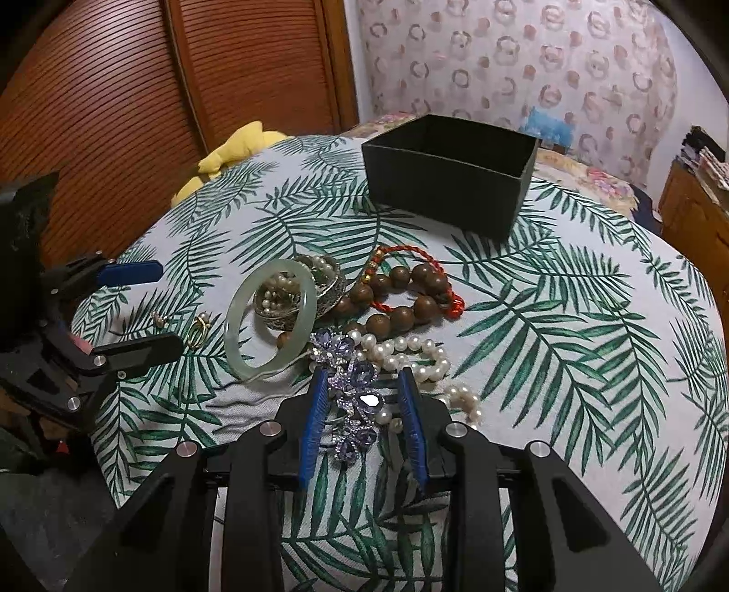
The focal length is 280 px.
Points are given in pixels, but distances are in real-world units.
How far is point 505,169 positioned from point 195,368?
0.327m

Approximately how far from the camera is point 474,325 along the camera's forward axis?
152 millimetres

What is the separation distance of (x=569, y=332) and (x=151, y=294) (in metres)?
0.335

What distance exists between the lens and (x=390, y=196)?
22.4cm

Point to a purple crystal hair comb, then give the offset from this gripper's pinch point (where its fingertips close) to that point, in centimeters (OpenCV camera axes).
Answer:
(358, 401), offset (-0.3, 0.5, -1.0)

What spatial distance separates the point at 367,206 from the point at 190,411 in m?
0.213

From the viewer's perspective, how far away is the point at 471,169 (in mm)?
160

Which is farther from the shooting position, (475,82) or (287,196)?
(475,82)

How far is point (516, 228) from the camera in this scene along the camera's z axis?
20.0 cm

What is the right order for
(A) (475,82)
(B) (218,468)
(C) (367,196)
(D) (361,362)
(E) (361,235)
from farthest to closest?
1. (A) (475,82)
2. (C) (367,196)
3. (E) (361,235)
4. (D) (361,362)
5. (B) (218,468)

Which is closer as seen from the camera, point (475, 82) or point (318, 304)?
point (318, 304)

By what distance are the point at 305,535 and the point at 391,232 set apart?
0.206 meters

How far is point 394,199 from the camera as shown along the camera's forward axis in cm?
22.3

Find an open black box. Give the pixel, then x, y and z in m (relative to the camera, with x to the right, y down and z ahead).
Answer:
[449,178], at (0.061, -0.091, 0.176)

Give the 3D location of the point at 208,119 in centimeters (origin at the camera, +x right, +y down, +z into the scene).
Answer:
(-52.8, -64.2, 68.9)

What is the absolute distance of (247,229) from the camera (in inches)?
9.65

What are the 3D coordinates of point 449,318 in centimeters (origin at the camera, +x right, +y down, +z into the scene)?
(5.0, 0.6, 15.6)

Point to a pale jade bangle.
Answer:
(269,319)

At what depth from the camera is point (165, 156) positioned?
0.652m

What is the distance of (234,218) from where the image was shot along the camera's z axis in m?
0.264

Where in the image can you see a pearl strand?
(419, 360)
